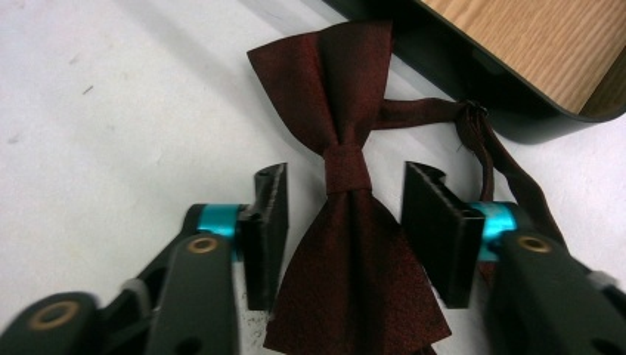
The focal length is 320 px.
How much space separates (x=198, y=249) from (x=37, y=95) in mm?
119

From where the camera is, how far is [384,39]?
118mm

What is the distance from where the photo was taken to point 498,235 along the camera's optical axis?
7.0cm

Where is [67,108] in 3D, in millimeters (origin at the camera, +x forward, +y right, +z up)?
(127, -98, 28)

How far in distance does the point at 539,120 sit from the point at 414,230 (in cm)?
6.5

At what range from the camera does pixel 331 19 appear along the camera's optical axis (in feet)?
0.46

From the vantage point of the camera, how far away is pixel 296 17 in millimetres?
140

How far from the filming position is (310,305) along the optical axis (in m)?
0.09

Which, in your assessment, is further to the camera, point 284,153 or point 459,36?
point 284,153

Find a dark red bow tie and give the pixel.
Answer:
(343, 169)

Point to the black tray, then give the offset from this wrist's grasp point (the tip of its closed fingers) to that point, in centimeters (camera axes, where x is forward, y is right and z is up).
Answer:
(518, 111), offset (0.1, 6.5, 3.2)

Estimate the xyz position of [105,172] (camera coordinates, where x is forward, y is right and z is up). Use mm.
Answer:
(123, -80, 2)

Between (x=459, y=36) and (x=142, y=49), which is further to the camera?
(x=142, y=49)

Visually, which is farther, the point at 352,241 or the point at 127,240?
the point at 127,240

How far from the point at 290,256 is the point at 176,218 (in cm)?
4.6

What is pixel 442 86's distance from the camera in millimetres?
132

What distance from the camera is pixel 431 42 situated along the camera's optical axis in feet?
0.38

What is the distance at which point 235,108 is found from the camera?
0.13 m

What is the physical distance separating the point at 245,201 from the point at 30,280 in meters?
0.08
